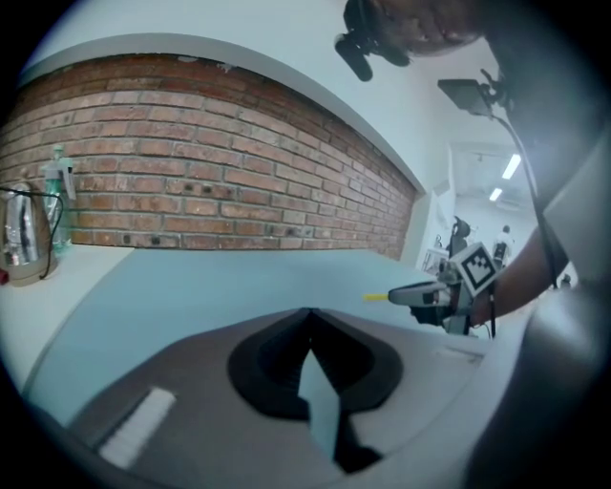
> I want the depth gap: how far behind pixel (381, 296) is pixel (342, 239)? Roughly is fine.
58 centimetres
> I want the depth gap: how far behind the brick wall at (210, 191) is pixel (392, 160)? Roughly is fine.
43 centimetres
> I want the depth gap: how far behind pixel (227, 158) is pixel (295, 166)? Roughly is fine.
14 centimetres
